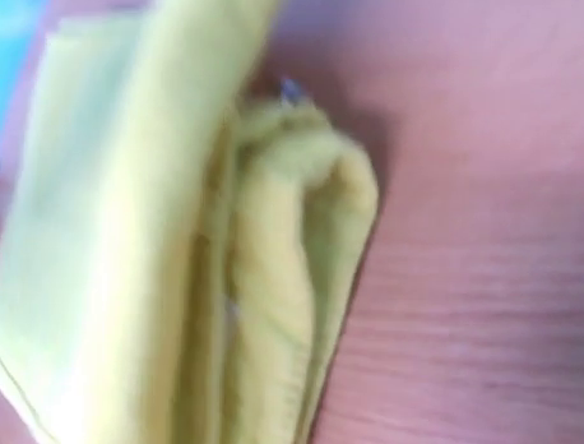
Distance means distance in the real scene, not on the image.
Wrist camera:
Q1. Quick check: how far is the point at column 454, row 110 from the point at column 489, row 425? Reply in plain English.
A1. roughly 88 mm

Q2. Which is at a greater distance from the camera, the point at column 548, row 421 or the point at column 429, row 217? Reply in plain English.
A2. The point at column 429, row 217 is the more distant one.

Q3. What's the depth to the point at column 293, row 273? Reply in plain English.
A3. Roughly 154 mm.

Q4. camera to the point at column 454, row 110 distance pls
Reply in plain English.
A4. That's 149 mm.

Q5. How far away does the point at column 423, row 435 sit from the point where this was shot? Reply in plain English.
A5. 132 mm from the camera.

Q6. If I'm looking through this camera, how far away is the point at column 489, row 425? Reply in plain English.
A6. Estimated at 120 mm.

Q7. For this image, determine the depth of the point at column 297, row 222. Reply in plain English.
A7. The camera is 151 mm from the point at column 297, row 222.

